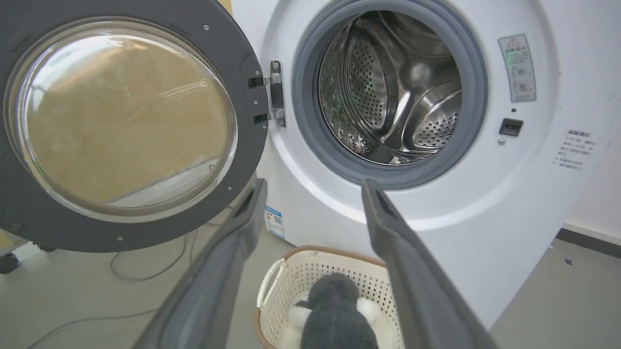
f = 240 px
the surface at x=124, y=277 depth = 69.1 centimetres.
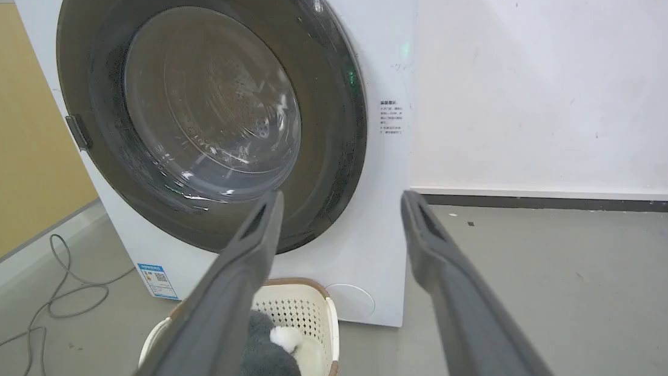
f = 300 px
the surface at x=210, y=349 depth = 6.1 centimetres.
